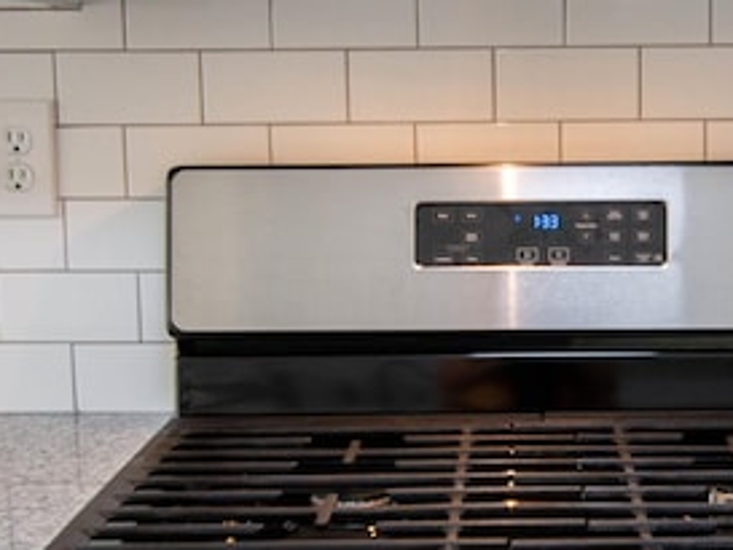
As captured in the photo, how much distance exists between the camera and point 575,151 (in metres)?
1.46

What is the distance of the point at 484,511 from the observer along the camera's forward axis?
1.06m

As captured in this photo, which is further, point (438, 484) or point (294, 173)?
point (294, 173)

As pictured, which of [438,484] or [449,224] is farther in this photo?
[449,224]

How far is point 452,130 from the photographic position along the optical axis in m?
1.47

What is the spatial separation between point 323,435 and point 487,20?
48 centimetres

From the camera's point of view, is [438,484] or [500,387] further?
[500,387]

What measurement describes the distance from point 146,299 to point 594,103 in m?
0.54

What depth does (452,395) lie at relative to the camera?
1.42 m

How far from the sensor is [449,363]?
1410 millimetres

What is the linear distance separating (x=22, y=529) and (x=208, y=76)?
1.90 feet

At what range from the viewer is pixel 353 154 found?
1.49 m

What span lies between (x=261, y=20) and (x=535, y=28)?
0.96 feet

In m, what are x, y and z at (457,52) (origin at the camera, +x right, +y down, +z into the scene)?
(0.10, -0.24, 1.46)

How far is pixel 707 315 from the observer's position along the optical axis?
137 centimetres

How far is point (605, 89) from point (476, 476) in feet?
1.61

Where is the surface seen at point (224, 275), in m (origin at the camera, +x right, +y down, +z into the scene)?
(-0.15, 0.00, 1.44)

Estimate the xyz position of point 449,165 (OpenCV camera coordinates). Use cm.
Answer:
(9, -11, 141)

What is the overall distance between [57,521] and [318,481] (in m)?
0.21

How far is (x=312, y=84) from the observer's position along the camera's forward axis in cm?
149

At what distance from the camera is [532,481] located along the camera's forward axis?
1.14 m
